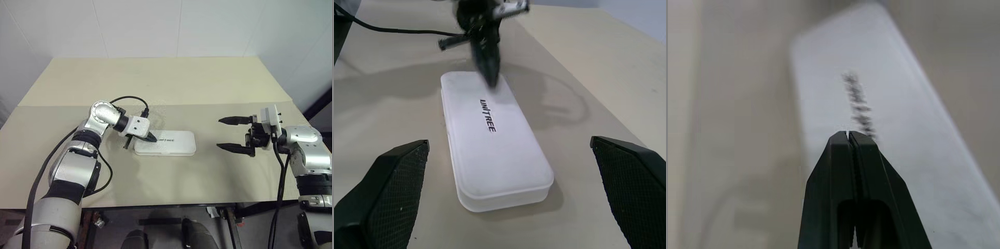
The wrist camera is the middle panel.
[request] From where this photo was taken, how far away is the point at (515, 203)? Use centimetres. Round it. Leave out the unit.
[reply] 20
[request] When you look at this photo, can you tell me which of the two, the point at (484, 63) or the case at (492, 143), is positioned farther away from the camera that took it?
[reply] point at (484, 63)
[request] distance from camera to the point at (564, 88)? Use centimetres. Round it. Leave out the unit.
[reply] 38
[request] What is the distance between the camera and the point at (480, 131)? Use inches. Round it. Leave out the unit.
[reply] 9
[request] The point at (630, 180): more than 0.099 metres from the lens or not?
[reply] No
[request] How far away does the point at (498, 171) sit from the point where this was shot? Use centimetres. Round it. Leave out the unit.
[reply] 20
